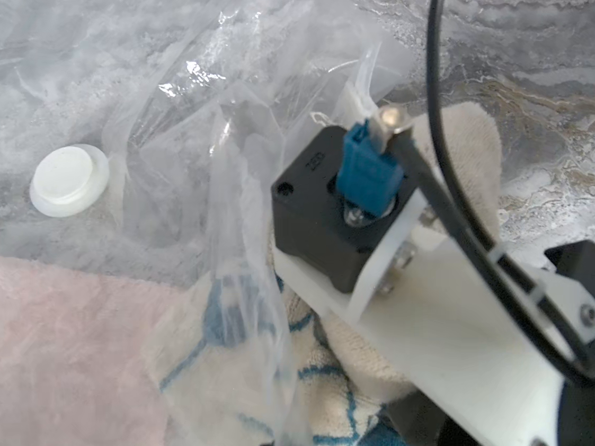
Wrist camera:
Q1. Teleop here, how wide is the white valve cap so I can set the jaws?
A1. ~2.4 in.

Q2. whats closer to the camera the vacuum bag or the pink towel
A2. The pink towel.

Q3. Between the vacuum bag at x=3, y=74 and the pink towel at x=19, y=404, how far is it?
A3. ~9.0 in.

